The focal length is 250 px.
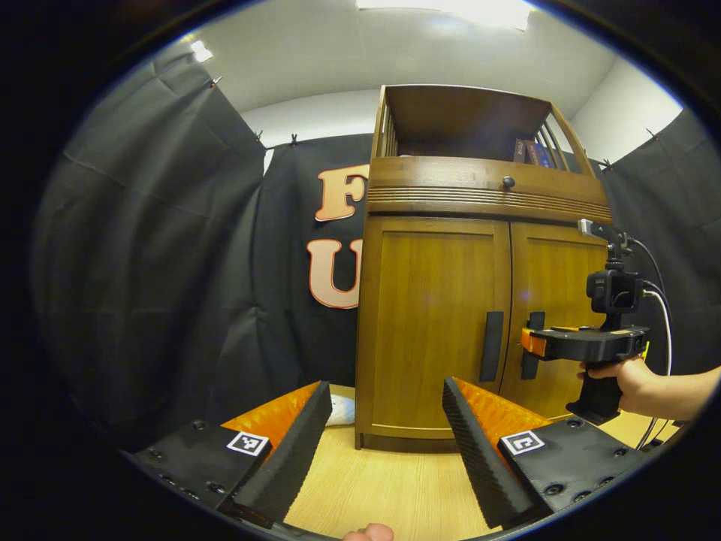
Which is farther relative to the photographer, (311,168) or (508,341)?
(311,168)

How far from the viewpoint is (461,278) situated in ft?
1.388

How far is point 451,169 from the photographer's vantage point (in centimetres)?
45.5

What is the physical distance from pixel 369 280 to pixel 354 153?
92.0 cm

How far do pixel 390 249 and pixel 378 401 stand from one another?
35.8 centimetres

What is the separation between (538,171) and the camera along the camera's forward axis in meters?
0.396

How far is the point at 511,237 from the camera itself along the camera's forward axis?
405mm

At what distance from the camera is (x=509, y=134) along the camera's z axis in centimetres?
66.3

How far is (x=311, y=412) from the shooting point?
10.5 centimetres

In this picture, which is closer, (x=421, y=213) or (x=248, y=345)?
(x=421, y=213)

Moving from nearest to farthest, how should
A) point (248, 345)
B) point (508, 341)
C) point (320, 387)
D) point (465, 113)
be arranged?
1. point (320, 387)
2. point (508, 341)
3. point (465, 113)
4. point (248, 345)

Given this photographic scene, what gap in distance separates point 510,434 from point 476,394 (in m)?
0.047

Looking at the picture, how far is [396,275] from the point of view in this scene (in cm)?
45.3

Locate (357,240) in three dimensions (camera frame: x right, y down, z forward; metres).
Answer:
(-0.015, -0.137, 0.967)

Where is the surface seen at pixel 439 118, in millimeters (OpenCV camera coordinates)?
(285, -667, 710)

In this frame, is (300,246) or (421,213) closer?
(421,213)

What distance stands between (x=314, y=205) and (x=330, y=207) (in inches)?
3.73

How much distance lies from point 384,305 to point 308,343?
745 millimetres

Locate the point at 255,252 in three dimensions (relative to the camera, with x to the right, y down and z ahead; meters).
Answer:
(-0.506, -0.101, 1.078)

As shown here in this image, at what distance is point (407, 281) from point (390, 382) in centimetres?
23.4

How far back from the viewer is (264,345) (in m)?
1.001

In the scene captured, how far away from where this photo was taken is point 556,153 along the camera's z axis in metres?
0.497

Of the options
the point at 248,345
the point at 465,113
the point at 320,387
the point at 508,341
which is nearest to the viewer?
the point at 320,387
